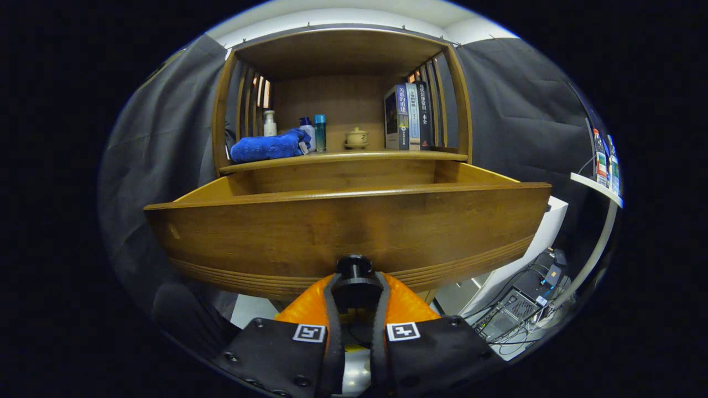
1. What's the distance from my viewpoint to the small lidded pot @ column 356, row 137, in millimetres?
577 millimetres from the camera.
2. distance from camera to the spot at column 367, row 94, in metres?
The spot at column 367, row 94 sits about 0.600 metres away.
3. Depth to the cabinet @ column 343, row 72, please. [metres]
0.532 metres from the camera.
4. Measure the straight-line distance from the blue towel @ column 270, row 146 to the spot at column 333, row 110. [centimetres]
Looks like 40.8 centimetres.
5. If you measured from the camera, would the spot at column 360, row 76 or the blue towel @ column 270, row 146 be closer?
The blue towel @ column 270, row 146 is the nearer one.
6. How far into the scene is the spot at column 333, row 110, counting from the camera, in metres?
The depth is 0.615 metres.
